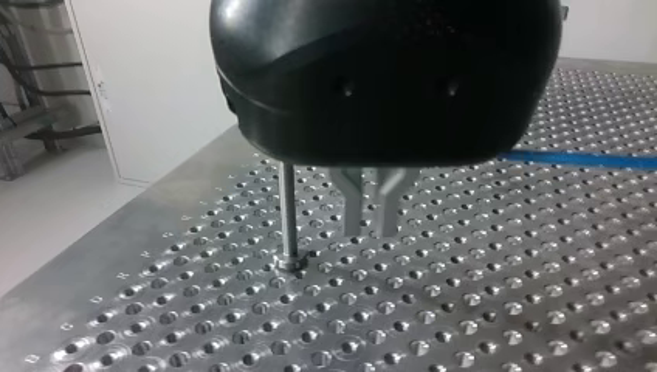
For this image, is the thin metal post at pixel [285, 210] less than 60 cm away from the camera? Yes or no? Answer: Yes.
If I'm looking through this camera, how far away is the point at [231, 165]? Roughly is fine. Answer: 37 cm.
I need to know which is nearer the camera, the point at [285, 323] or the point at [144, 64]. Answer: The point at [285, 323].
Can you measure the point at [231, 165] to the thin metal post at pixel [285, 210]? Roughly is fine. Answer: 14 cm.
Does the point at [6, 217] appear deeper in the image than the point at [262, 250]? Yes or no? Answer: Yes.
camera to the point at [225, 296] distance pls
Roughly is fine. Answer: 25 cm.
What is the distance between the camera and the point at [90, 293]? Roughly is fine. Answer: 25 cm.
